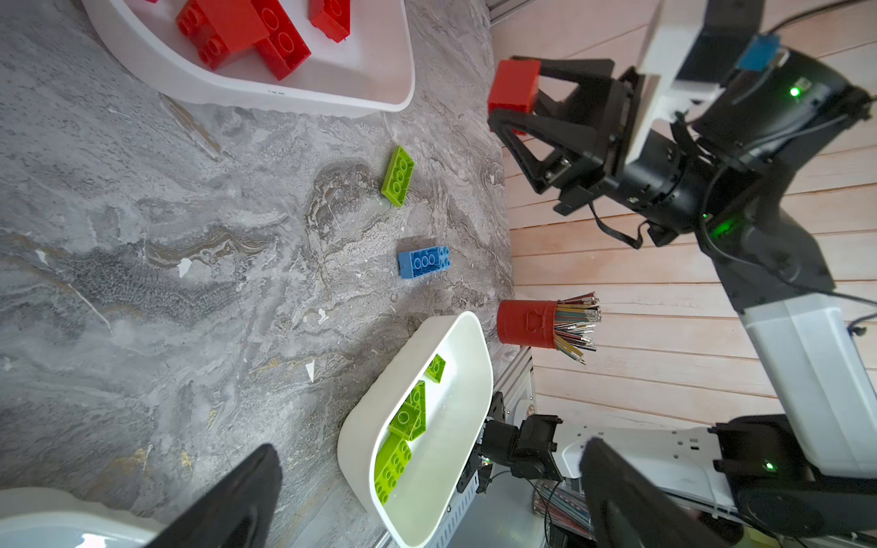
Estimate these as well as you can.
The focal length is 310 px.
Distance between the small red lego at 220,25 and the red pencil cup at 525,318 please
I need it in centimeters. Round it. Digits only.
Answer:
58
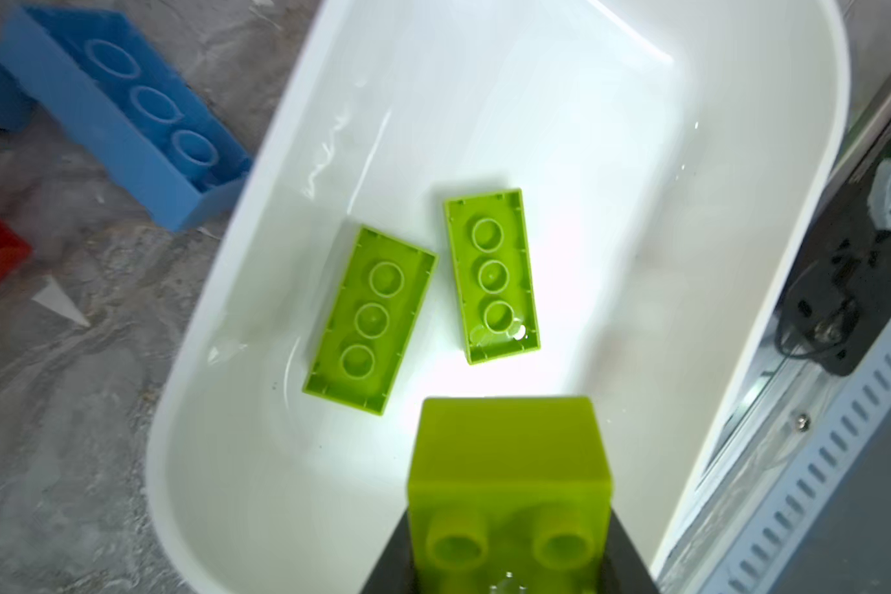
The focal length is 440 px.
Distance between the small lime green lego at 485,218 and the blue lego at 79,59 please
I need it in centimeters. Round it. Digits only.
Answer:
13
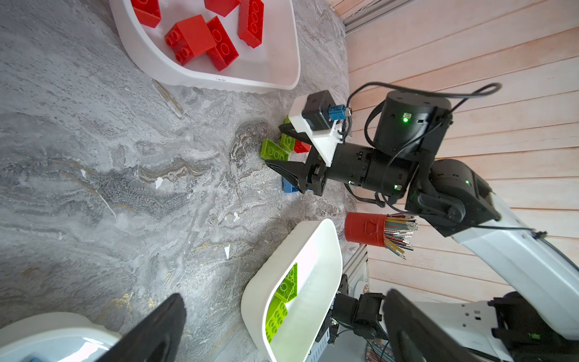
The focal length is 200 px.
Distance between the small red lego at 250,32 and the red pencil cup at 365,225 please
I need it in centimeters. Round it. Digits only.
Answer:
53
